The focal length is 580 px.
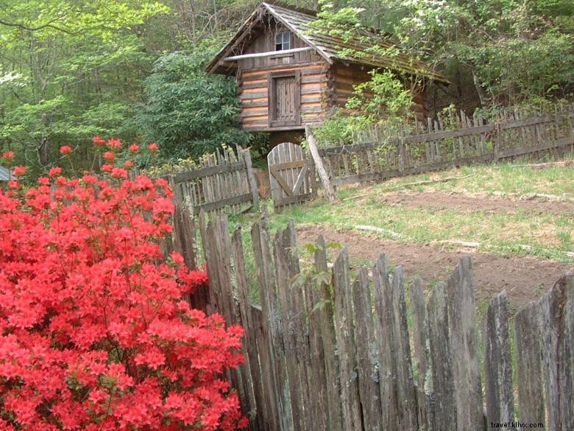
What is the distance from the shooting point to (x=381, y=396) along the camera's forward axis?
8.39ft

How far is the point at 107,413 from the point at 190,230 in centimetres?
145

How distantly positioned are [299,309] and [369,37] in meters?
16.8

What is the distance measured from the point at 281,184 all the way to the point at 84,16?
5223 mm

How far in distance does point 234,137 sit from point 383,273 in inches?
677

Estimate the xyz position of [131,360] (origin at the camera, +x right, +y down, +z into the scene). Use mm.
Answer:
(-837, 780, 3135)

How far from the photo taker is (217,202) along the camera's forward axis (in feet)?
34.4

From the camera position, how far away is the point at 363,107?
16250 mm

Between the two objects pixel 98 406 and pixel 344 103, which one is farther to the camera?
pixel 344 103

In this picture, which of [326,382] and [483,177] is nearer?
[326,382]

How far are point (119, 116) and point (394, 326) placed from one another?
20.0 m

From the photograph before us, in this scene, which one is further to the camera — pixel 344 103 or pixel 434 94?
pixel 434 94

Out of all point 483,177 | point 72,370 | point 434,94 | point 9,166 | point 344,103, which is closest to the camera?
point 72,370

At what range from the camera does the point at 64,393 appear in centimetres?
271

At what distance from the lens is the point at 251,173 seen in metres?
11.1

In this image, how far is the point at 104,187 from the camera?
3625mm

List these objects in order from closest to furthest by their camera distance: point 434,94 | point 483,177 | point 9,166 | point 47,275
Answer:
point 47,275 → point 9,166 → point 483,177 → point 434,94

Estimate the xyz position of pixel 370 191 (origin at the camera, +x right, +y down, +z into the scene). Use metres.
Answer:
(1.64, -0.48, 11.45)

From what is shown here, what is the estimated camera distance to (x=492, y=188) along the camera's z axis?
9898 millimetres

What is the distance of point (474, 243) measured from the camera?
670 cm

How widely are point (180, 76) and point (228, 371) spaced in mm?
18120

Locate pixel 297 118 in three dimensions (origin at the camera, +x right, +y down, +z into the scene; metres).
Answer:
(0.34, -3.09, 18.67)

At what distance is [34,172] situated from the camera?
24.1m
